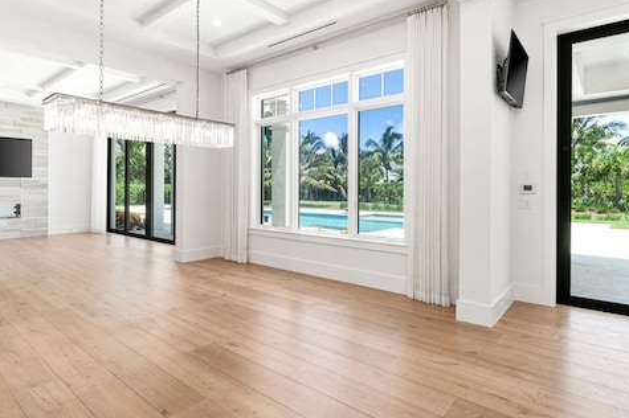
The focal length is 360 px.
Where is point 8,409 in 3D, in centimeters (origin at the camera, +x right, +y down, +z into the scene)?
(-161, 105, 179)

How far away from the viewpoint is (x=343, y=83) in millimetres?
4842

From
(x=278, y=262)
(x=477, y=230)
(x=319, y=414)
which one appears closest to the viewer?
(x=319, y=414)

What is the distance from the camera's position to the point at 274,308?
359 cm

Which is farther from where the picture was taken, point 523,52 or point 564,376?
point 523,52

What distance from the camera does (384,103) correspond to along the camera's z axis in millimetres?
4446

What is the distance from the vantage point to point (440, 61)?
12.6ft

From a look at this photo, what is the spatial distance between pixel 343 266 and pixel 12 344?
3425 mm

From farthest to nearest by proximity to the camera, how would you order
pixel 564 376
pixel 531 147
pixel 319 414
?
pixel 531 147, pixel 564 376, pixel 319 414

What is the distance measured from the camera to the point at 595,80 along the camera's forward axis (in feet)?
12.9

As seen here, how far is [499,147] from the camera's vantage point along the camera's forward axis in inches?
141

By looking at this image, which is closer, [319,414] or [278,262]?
[319,414]

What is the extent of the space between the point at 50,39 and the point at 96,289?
9.81ft

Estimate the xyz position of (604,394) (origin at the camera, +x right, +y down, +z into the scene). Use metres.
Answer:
(1.64, 1.06, 2.35)

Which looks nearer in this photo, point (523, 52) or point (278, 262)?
point (523, 52)

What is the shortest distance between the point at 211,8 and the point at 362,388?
4.07 metres

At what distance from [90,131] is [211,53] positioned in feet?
9.67

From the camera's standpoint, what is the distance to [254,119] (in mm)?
5696

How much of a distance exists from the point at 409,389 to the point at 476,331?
1.23m

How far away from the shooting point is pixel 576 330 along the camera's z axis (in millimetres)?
3361

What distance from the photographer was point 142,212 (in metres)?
8.29

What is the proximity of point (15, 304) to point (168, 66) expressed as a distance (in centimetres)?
371

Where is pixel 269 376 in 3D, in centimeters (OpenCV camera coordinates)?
(-30, 105, 232)
